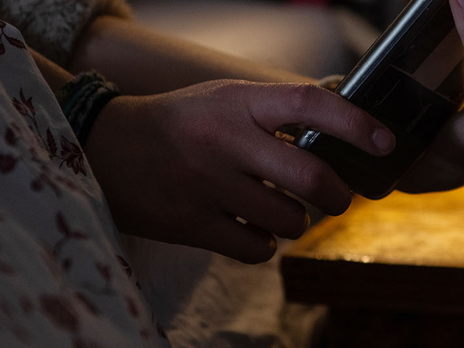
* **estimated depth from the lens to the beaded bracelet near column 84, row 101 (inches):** 20.4
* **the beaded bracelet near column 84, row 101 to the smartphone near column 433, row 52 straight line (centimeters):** 15.4
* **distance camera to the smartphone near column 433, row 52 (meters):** 0.523
